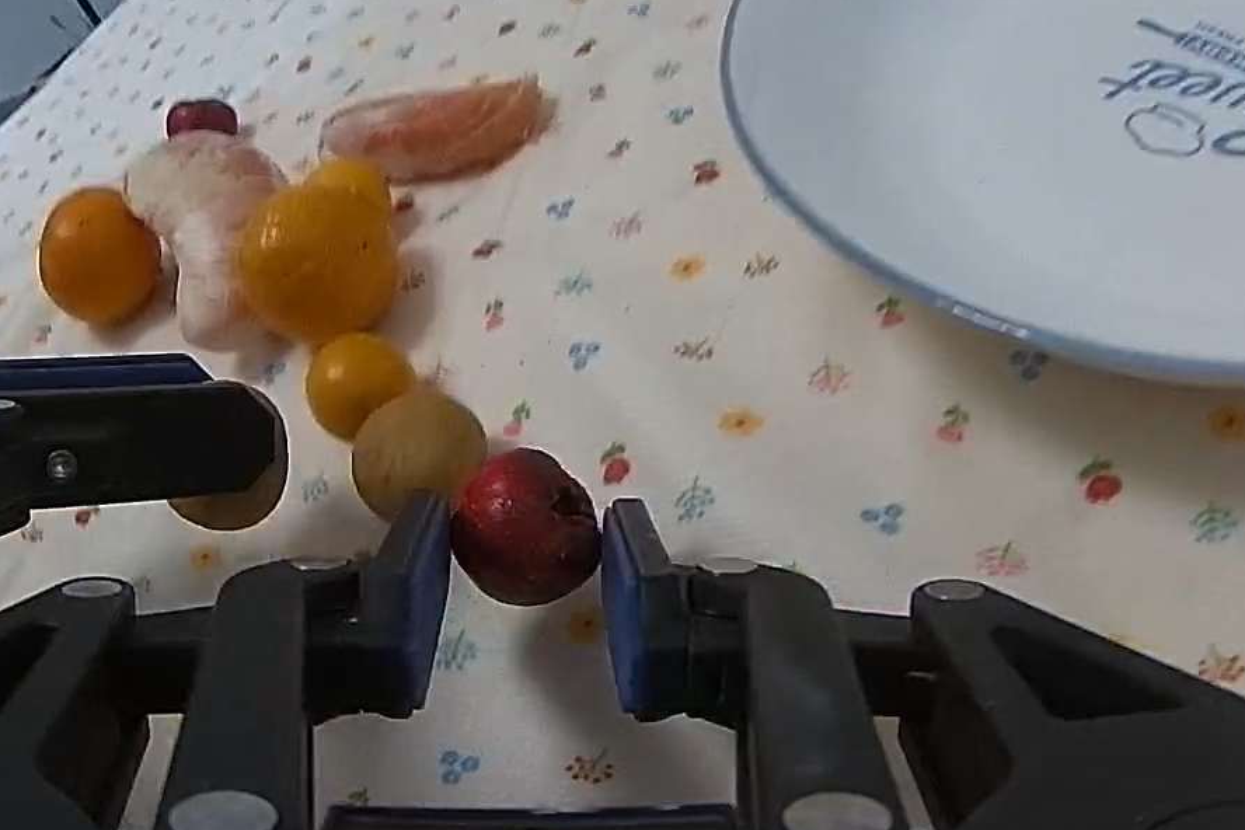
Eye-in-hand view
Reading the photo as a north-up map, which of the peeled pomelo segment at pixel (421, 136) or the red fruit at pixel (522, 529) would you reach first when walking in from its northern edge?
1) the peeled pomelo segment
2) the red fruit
1

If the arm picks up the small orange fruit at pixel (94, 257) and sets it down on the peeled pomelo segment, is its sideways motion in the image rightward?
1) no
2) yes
2

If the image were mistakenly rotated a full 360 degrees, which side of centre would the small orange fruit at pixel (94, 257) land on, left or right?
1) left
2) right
1

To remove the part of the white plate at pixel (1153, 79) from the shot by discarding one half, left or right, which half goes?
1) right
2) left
1

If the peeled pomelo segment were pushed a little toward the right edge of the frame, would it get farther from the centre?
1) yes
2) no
2

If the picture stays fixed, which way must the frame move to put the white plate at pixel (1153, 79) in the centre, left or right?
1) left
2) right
2

